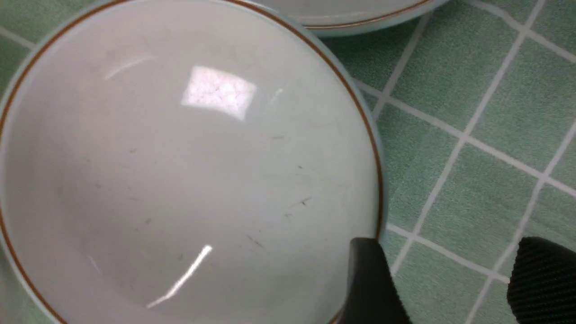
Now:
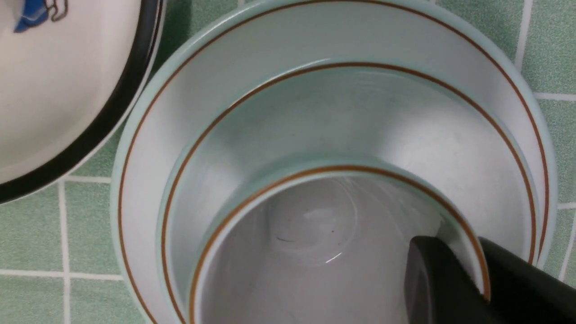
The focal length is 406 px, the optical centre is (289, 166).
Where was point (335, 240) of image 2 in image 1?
out of view
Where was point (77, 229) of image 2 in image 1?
out of view
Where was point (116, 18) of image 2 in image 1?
out of view
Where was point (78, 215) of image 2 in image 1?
out of view
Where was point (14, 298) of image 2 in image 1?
out of view
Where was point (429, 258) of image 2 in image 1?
on the gripper
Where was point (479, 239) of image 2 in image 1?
on the gripper
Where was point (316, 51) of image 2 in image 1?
out of view
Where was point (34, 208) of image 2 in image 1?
out of view
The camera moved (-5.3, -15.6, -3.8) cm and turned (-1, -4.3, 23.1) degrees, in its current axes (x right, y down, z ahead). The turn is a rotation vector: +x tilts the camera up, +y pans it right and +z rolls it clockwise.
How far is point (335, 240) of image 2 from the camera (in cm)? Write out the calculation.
Match in image 1: out of view, so can't triangulate
Depth ≈ 16.7 cm
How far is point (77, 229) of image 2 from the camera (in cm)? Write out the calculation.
Match in image 1: out of view, so can't triangulate
Depth ≈ 18.9 cm
